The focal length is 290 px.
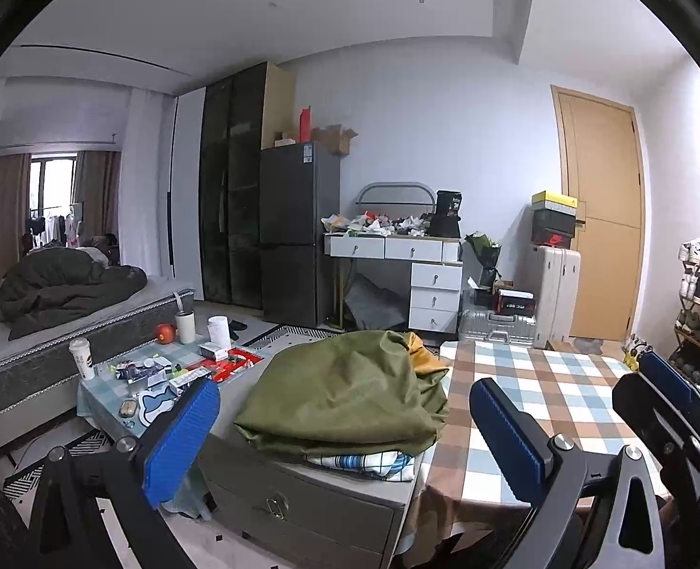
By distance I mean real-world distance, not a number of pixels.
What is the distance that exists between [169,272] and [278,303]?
4.283 feet

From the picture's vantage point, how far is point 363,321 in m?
1.799

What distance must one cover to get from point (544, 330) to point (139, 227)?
11.143 feet

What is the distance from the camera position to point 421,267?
165.2 centimetres

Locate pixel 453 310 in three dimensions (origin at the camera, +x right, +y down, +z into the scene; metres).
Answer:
(0.590, 0.146, 1.610)

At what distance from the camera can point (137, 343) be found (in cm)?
80.4

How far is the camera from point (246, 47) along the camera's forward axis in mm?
1774

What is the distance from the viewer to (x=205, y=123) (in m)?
2.076

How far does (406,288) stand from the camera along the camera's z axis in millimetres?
1963

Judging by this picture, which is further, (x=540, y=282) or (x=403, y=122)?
(x=403, y=122)

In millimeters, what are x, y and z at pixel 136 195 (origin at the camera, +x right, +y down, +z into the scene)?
(-2085, -898, 2244)

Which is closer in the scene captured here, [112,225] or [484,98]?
[484,98]

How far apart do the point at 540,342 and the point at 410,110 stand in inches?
71.20

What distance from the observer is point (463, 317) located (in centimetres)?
137.3

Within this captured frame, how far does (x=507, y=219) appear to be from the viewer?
1.816 m

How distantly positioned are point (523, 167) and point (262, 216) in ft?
6.210

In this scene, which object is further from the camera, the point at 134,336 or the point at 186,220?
the point at 186,220

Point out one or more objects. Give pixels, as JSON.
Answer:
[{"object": "checked bench", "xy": [549, 392]}, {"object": "green garment", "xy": [344, 397]}, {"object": "grey cabinet", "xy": [296, 502]}]
